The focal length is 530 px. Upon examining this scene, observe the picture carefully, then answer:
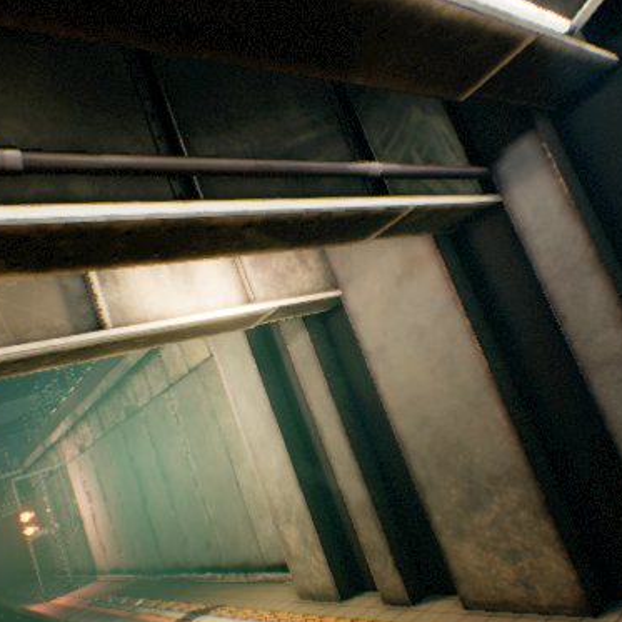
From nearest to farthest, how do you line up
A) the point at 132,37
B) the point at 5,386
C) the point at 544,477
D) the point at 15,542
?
the point at 132,37
the point at 544,477
the point at 15,542
the point at 5,386

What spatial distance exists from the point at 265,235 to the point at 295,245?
509 millimetres

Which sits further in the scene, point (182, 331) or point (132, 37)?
point (182, 331)

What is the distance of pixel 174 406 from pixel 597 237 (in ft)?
35.6

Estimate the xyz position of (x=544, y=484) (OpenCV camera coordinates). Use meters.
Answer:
(2.38, 1.78, 5.41)

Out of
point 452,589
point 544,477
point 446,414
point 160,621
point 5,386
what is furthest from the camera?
point 5,386

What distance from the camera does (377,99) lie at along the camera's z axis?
5.31 m

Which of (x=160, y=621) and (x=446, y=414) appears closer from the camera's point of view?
(x=446, y=414)

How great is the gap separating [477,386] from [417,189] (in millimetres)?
2189

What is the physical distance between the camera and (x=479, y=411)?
576 centimetres

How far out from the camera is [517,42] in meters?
3.76

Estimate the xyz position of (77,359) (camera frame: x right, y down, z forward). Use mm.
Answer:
(-2343, 496, 5264)

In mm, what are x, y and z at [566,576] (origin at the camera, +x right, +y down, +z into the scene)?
(2557, 2672, 5261)

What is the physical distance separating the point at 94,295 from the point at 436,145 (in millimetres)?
3743

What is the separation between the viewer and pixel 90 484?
2005cm

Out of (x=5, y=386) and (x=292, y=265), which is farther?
(x=5, y=386)

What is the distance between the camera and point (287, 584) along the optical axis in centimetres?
1001

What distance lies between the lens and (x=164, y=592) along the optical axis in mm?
13352

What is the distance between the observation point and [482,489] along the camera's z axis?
5.86 meters

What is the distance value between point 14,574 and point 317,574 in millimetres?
41022

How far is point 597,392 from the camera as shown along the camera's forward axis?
4806 mm

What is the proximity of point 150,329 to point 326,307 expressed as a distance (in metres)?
2.85

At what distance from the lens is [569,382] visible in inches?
211
